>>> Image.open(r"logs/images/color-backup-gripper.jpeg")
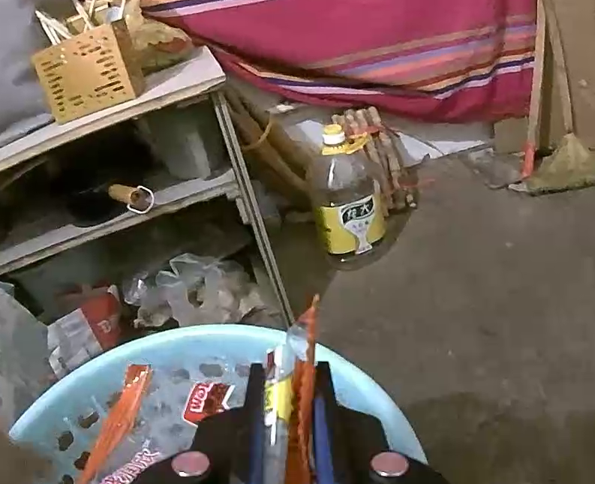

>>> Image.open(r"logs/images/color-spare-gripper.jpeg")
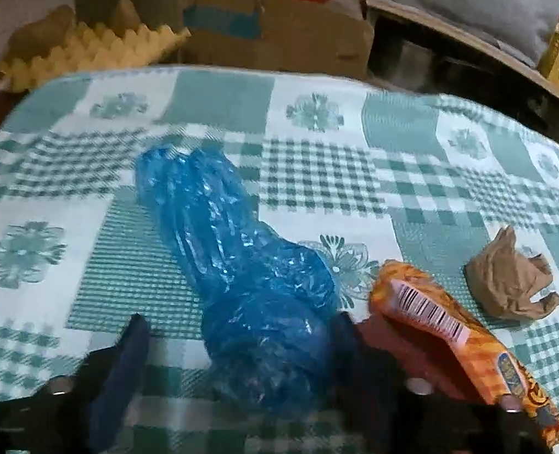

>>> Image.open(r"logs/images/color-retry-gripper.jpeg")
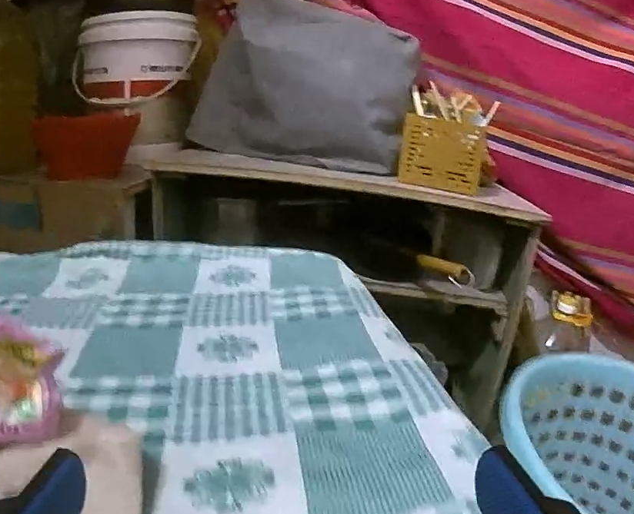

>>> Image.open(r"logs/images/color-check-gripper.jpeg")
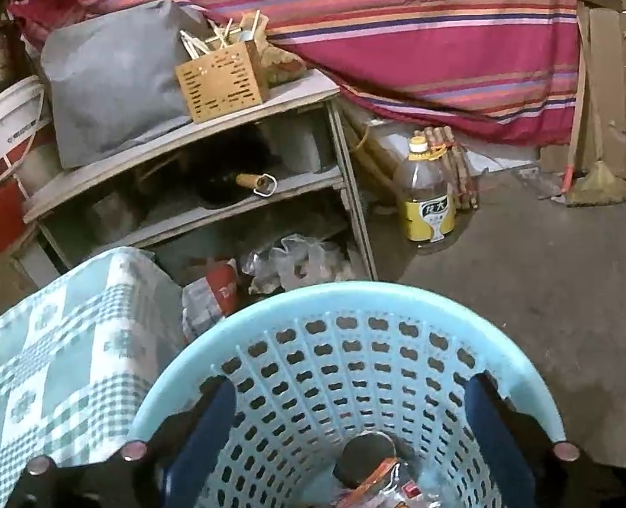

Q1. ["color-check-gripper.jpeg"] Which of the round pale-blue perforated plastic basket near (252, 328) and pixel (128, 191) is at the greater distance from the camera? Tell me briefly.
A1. Pixel (128, 191), I'd say.

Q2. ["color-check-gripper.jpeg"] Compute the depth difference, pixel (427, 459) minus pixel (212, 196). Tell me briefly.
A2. Approximately -46.6 cm.

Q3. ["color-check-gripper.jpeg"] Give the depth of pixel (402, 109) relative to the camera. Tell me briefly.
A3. 103.7 cm or so.

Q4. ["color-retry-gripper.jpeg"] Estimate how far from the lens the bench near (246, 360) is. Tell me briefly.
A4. Estimated at 35.2 cm.

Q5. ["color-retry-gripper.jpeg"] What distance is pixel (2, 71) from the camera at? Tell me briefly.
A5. The depth is 80.9 cm.

